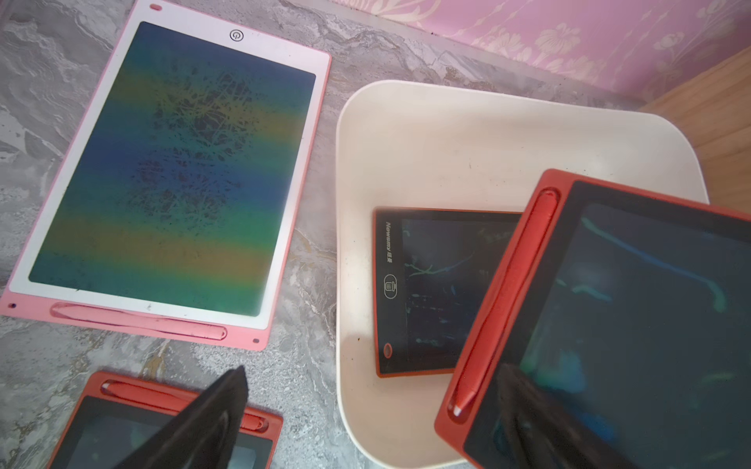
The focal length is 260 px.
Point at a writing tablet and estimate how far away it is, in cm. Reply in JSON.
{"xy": [624, 324], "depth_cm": 11.2}
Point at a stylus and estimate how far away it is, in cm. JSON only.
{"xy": [546, 204], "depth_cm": 13.8}
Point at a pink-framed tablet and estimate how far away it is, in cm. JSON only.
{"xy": [155, 253], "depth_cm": 21.6}
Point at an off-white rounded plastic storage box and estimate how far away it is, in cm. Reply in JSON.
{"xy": [439, 147], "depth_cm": 28.2}
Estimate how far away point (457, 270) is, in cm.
26.4
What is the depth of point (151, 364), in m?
0.206
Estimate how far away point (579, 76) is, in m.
0.377
